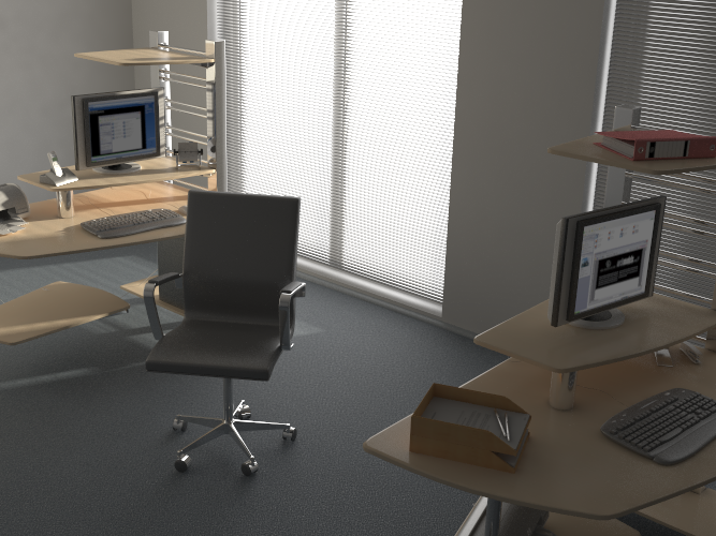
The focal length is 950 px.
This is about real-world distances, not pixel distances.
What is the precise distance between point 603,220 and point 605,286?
10.0 inches

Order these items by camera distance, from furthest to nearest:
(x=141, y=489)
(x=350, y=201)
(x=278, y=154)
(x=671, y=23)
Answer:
(x=278, y=154)
(x=350, y=201)
(x=671, y=23)
(x=141, y=489)

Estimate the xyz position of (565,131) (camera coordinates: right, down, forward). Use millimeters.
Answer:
(1015, -670, 4615)

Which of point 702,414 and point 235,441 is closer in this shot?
point 702,414

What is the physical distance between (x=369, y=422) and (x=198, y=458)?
2.62 ft

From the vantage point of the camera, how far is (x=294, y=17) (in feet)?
19.3

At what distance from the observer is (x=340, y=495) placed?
3827mm

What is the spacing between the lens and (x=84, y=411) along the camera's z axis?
14.5ft

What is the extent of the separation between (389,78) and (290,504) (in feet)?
8.48

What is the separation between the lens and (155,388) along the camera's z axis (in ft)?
15.2

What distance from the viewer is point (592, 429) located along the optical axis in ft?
9.52

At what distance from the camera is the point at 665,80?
14.1 feet

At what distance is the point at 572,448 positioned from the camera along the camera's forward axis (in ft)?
9.16

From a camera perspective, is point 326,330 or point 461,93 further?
point 326,330

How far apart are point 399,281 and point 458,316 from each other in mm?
501

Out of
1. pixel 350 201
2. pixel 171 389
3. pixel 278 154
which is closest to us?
pixel 171 389

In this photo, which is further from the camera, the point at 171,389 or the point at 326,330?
the point at 326,330

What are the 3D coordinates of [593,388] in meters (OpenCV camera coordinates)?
(0.78, 0.40, 3.16)

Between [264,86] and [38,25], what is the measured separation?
1526 millimetres

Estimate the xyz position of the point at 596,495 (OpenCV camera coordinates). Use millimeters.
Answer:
(642, 614, 2565)

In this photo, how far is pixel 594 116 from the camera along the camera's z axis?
4522 millimetres

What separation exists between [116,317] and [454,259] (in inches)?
76.0

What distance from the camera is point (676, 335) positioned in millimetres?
3204
